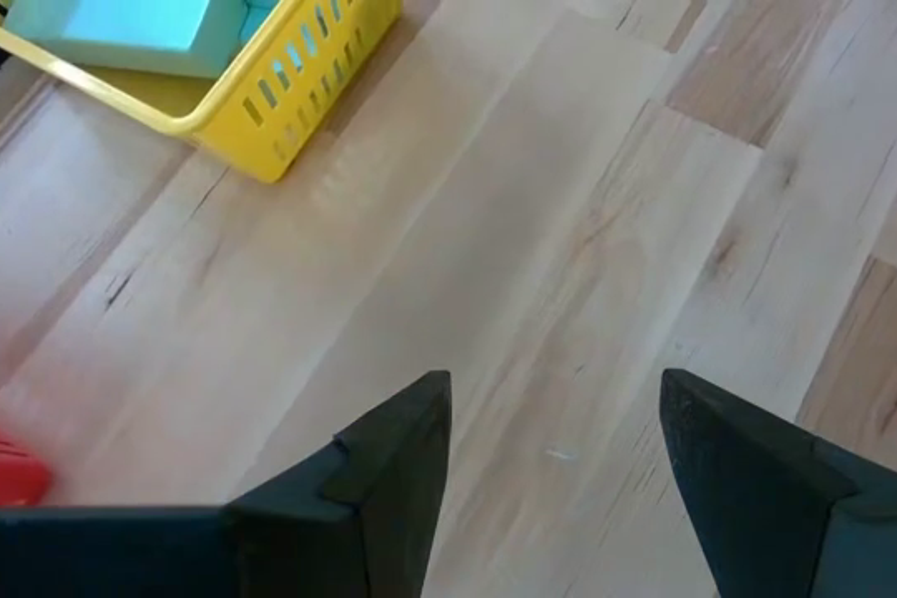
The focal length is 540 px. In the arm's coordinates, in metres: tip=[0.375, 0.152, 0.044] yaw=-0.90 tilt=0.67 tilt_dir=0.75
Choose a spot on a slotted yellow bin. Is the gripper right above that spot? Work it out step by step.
Slotted yellow bin: at (271, 100)
Spot straight below the gripper: (559, 425)
Gap right in the picture ≈ -0.083 m
Gap up in the picture ≈ 0.092 m
Picture right, in the arm's axes = (cos(yaw), sin(yaw)) = (cos(-0.90), sin(-0.90)) = (0.622, -0.783)
Picture up, in the arm's axes = (-sin(yaw), cos(yaw)) = (0.783, 0.622)
Move = gap right × picture right + gap up × picture up = -0.083 × (0.622, -0.783) + 0.092 × (0.783, 0.622) = (0.020, 0.122) m
Goal = tip + move = (0.375, 0.152) + (0.020, 0.122) = (0.395, 0.274) m
Distance to move = √(0.020² + 0.122²) = 0.124 m
Lined up (within 0.02 m)? 0.124 ≥ 0.02, so no
